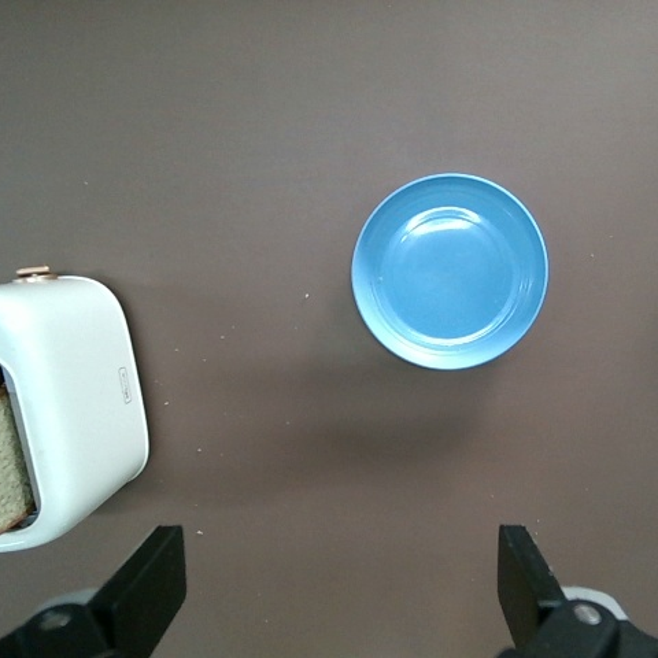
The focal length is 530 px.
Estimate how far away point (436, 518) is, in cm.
60.7
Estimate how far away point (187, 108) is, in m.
0.540
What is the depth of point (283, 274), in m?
0.566
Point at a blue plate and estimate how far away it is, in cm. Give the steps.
Pixel: (451, 270)
Edges: (351, 272), (549, 272)
Apparent span = 549 - 351 = 198 px
Real span ≈ 19.9 cm
Depth = focal length · real span / apparent span = 530 · 19.9 / 198 = 53.3 cm
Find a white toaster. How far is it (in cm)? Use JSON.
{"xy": [71, 398], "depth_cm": 45.4}
